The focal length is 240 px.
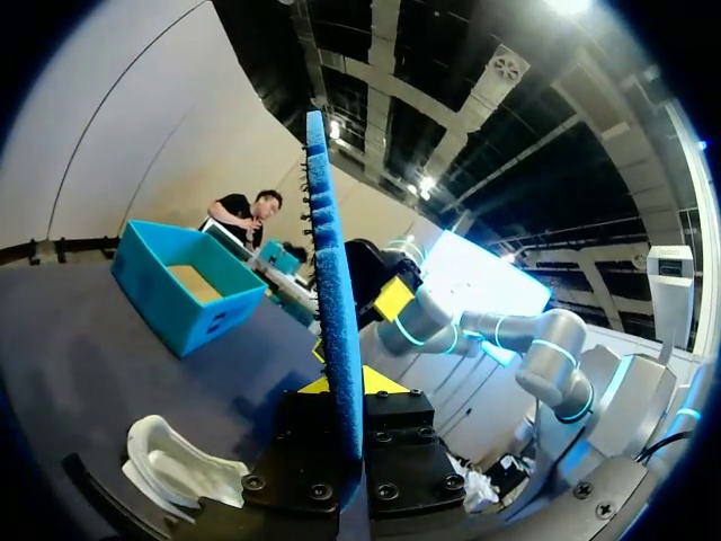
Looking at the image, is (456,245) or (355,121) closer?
(456,245)

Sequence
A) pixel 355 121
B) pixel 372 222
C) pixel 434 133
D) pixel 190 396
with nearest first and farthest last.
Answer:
pixel 190 396
pixel 372 222
pixel 434 133
pixel 355 121

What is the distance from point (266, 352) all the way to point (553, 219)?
17.086 ft

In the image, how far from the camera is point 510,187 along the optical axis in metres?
3.719

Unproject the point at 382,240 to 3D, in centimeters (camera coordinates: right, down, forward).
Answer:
(24.3, -35.4, 234.4)

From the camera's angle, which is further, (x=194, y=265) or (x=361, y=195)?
(x=361, y=195)

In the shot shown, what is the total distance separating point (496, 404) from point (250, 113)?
391.9 cm

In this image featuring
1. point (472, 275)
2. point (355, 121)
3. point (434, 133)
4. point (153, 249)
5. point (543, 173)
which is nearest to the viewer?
point (153, 249)

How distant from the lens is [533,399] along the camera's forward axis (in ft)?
6.270

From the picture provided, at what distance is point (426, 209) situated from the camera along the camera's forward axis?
597.2 centimetres

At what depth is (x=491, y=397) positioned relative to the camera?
1.999m

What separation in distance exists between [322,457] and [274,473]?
1.6cm

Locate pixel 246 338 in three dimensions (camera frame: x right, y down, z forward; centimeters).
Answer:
(-32.2, 17.9, 61.7)

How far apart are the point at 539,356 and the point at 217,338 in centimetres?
72.7

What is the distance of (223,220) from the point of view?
1496mm

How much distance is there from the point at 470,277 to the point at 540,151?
3032mm

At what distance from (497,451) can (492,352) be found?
1.739 meters

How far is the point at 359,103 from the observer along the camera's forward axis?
4091 millimetres

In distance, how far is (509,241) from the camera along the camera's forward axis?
16.413ft

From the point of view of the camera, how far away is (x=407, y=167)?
5361 mm

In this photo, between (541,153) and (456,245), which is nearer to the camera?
(456,245)

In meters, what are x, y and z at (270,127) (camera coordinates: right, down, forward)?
(-0.935, -1.594, 2.079)

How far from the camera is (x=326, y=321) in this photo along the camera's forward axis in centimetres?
4.8
